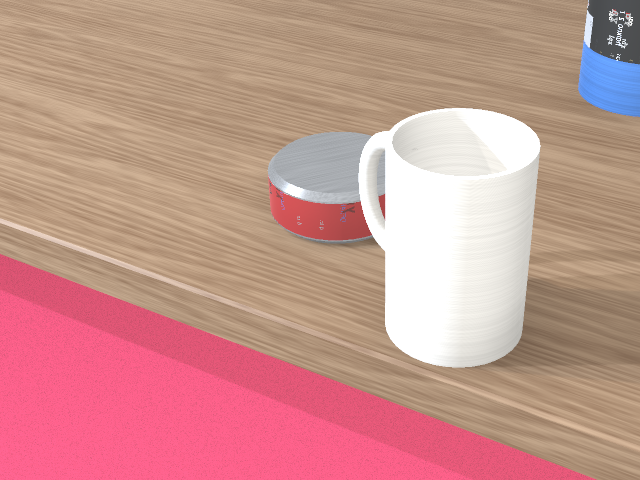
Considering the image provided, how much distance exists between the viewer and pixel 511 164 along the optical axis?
1.623 ft

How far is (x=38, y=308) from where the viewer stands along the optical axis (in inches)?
77.19

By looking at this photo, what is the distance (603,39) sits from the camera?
707 millimetres

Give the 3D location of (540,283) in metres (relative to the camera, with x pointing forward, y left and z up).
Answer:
(0.554, -0.122, -0.024)

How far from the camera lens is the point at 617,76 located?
71.1 centimetres

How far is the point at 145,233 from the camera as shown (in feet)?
2.003

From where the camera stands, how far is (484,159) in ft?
1.659

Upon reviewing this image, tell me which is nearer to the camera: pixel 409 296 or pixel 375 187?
pixel 409 296

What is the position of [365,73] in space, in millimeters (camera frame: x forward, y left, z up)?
(799, -36, 133)

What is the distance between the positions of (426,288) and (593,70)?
326 mm

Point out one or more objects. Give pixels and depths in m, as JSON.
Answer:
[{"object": "mug", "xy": [454, 231], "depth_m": 0.453}]

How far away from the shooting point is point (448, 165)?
51.2 centimetres

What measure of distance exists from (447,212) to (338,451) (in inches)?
47.78

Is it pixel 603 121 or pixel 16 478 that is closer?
pixel 603 121

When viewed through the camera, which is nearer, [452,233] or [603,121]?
[452,233]

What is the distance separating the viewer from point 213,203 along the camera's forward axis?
638 mm

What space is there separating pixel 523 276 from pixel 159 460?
48.13 inches

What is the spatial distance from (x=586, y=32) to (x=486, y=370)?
0.338m
